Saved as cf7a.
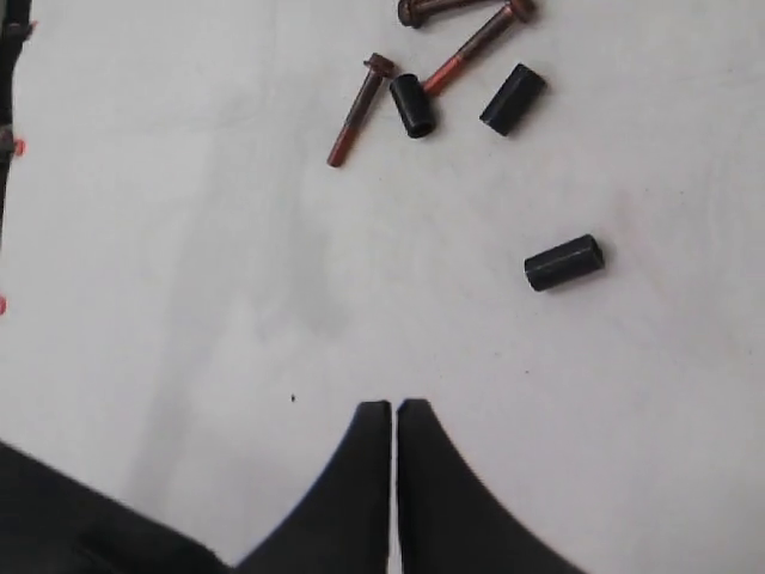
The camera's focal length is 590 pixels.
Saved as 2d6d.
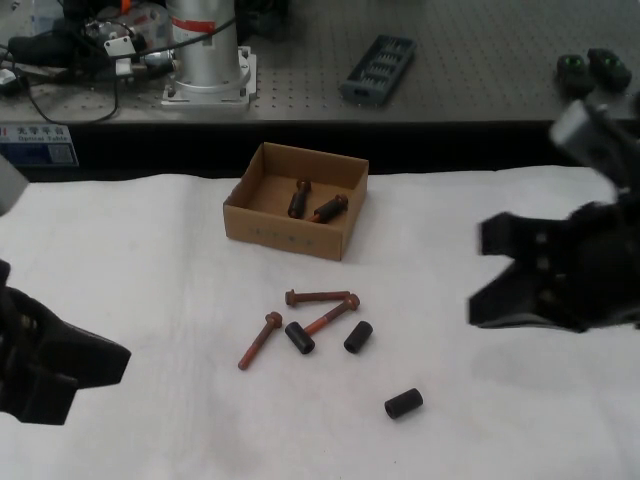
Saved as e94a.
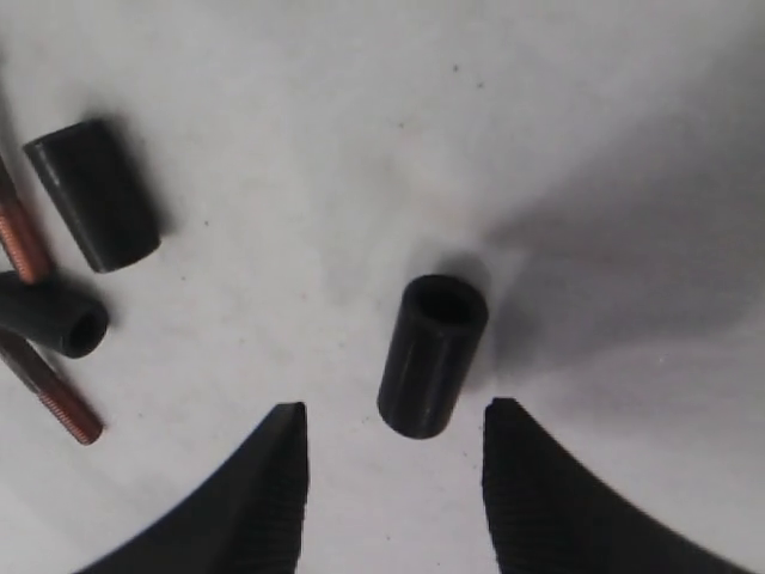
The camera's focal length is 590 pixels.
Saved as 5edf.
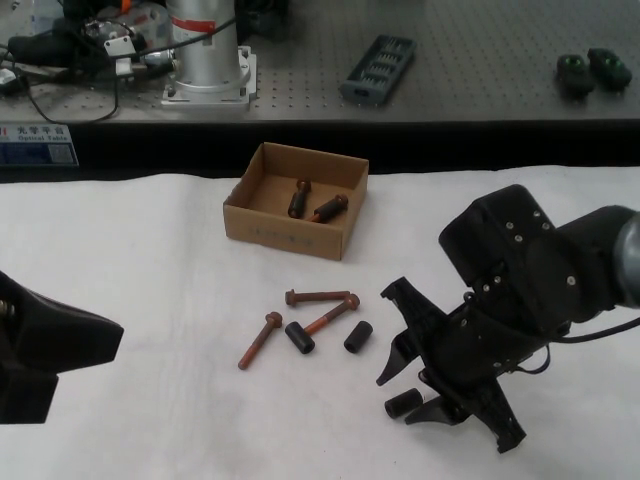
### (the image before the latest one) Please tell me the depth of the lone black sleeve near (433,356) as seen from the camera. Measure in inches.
About 4.7 in

